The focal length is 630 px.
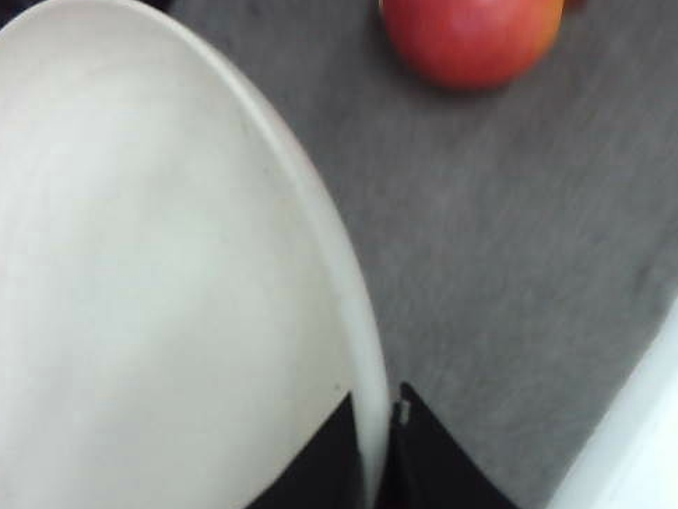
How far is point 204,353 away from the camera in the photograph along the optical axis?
0.164m

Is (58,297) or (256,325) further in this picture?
(58,297)

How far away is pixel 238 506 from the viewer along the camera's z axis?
15.8 cm

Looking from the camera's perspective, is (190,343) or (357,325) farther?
(190,343)

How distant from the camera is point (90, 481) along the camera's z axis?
19.8 centimetres

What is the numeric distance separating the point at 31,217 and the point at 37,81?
1.80 inches

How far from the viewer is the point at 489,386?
291 mm

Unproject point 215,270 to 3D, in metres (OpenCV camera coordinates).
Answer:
(-0.030, 0.004, 0.160)

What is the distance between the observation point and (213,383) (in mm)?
162

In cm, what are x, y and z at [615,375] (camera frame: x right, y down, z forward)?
(12.3, 5.4, 27.7)

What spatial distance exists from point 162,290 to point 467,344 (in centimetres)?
16.5

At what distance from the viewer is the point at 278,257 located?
0.146 meters

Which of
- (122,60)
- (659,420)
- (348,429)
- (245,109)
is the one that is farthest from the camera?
(659,420)

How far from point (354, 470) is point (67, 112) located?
0.141 m

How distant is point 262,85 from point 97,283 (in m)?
0.177

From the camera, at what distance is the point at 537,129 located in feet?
0.978

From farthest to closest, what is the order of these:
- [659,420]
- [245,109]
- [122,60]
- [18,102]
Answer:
[659,420] → [18,102] → [122,60] → [245,109]

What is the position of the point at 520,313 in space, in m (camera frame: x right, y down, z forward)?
(0.084, 0.028, 0.290)

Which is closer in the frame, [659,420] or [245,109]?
[245,109]

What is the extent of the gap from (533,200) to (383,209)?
0.072m

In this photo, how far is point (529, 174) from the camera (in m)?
0.297

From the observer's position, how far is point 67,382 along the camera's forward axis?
20.7cm

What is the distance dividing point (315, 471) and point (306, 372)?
0.050 metres
